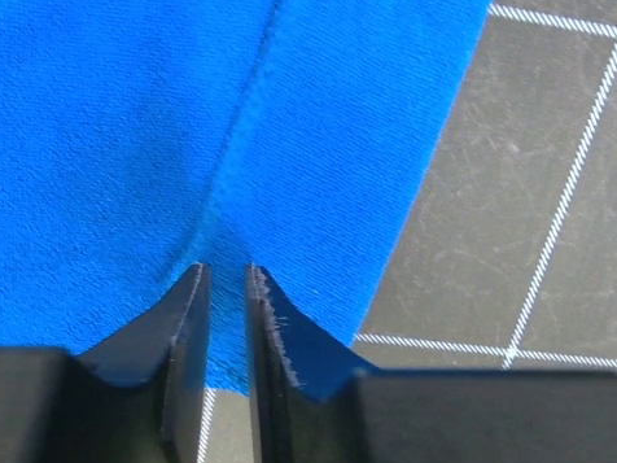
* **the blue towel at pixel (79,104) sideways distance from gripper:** 0.042 m left
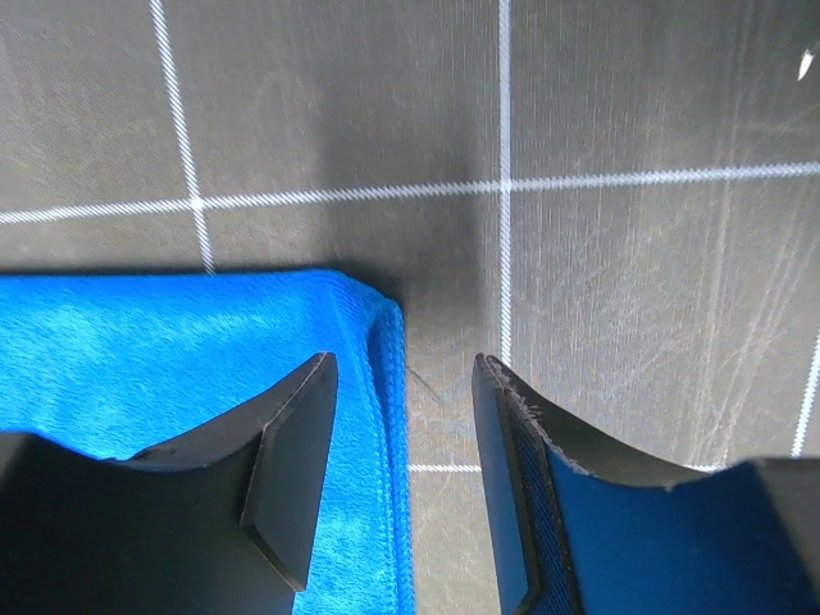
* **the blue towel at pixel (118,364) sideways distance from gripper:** 0.108 m left
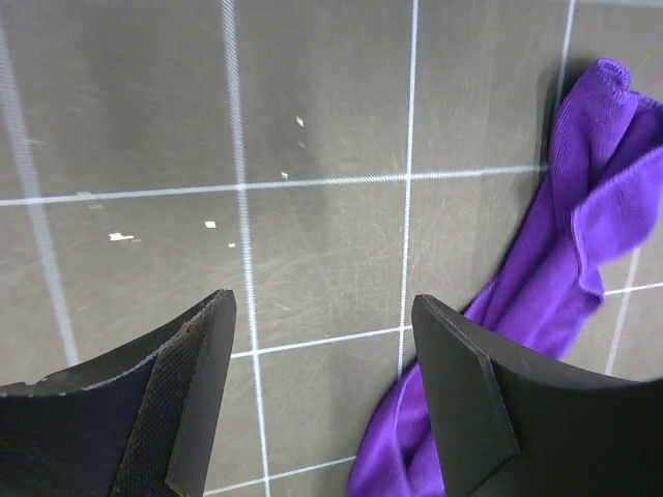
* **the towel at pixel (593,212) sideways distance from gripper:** 0.170 m right
